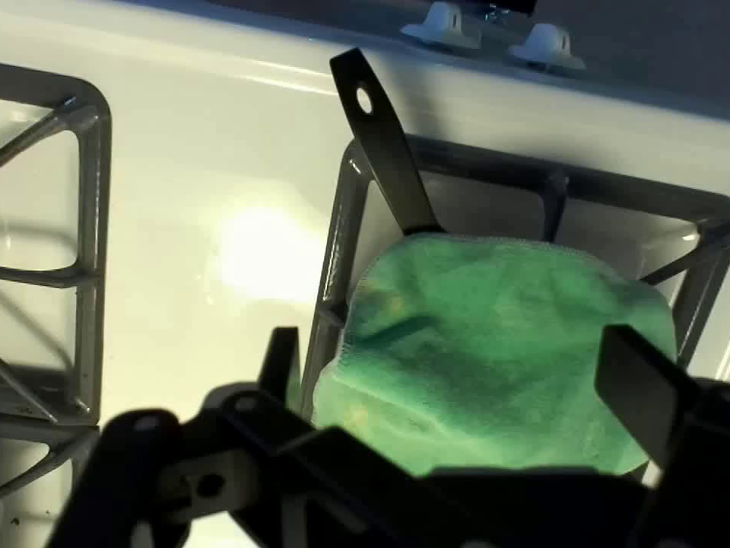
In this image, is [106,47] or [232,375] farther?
[232,375]

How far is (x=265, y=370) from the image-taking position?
13.1 centimetres

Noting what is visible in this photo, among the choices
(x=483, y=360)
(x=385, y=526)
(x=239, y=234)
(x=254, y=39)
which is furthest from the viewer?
(x=239, y=234)

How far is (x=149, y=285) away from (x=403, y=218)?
0.19 m

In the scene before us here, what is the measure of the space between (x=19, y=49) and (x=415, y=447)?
0.32m

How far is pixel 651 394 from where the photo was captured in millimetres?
134

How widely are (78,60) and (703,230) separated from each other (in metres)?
0.40

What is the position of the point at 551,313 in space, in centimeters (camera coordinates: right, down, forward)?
(8.8, 1.9, 26.7)

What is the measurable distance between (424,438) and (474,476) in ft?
0.60

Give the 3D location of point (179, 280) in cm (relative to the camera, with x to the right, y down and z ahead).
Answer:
(-12.3, 0.4, 36.8)

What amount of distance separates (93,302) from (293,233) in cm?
14.1

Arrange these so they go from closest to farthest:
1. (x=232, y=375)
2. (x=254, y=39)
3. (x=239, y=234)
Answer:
(x=254, y=39)
(x=239, y=234)
(x=232, y=375)

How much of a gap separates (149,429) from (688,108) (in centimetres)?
36.6

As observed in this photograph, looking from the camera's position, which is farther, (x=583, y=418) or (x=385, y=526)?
(x=583, y=418)

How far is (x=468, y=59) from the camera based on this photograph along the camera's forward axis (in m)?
0.35

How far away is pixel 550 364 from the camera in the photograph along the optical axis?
0.27 m

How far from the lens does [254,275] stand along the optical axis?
36.9cm

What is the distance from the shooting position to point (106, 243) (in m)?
0.36

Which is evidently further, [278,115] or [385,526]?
[278,115]

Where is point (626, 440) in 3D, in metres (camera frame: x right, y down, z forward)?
(0.133, 0.085, 0.289)

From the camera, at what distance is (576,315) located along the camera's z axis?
26.8 cm

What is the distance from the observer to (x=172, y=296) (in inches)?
14.59

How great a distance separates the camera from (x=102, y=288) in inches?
14.36
